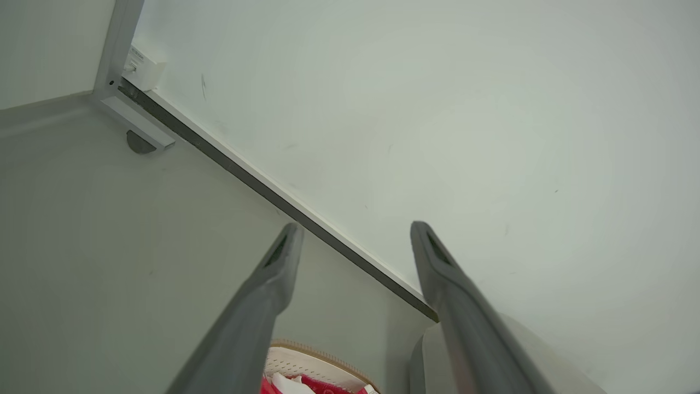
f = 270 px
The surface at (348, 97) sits 25in from the camera.
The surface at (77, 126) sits 22in from the camera.
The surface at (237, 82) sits 26in from the camera.
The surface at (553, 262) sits 32in from the camera.
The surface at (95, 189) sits 20in from the camera.
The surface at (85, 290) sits 16in from the camera.
